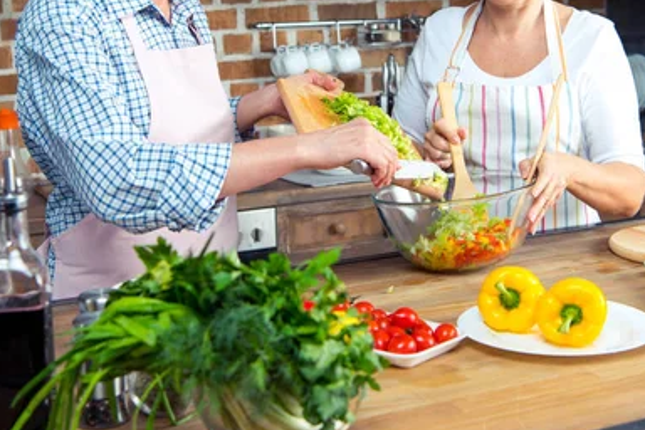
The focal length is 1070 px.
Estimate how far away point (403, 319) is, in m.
1.655
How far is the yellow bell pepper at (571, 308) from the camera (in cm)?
163.1
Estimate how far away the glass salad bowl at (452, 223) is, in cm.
201.2
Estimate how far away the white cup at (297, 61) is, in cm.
378.7
